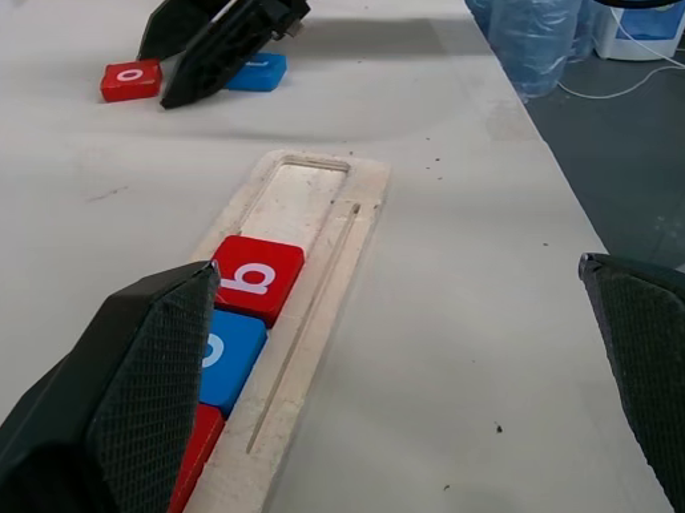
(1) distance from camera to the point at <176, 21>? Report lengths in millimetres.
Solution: Estimated at 305 mm.
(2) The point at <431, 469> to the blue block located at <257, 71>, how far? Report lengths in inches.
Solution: It comes to 8.6 in.
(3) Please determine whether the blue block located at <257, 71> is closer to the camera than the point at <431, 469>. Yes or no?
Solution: No
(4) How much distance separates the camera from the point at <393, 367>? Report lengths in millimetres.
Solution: Its depth is about 151 mm.
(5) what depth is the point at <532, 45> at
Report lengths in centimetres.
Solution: Somewhere near 129.4 cm.
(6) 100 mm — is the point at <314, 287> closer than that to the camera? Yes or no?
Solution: No
